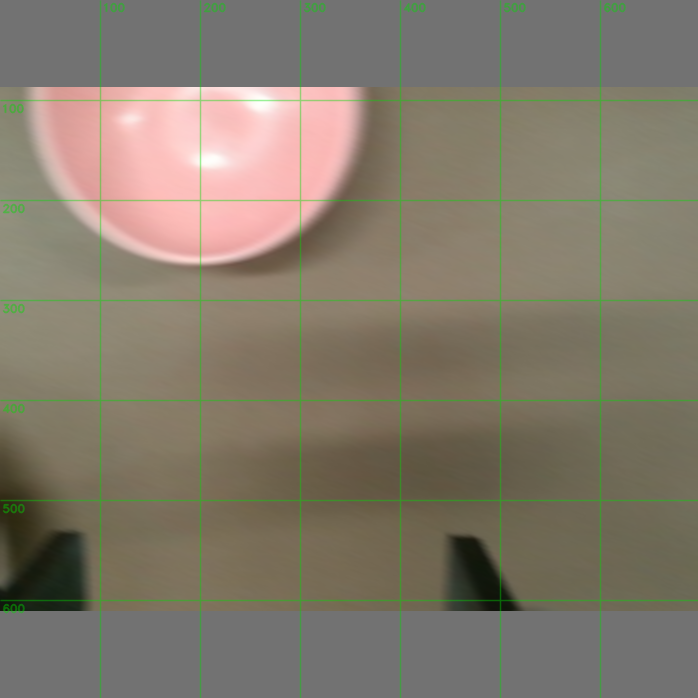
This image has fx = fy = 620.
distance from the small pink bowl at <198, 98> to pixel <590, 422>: 27.0 cm
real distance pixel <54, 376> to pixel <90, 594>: 12.1 cm
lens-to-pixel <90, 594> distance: 33.0 cm
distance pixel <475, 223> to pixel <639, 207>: 9.2 cm
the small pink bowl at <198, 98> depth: 29.5 cm
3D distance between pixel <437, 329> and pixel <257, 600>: 17.9 cm
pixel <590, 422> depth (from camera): 35.1 cm
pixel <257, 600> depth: 34.2 cm
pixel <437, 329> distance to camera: 33.4 cm
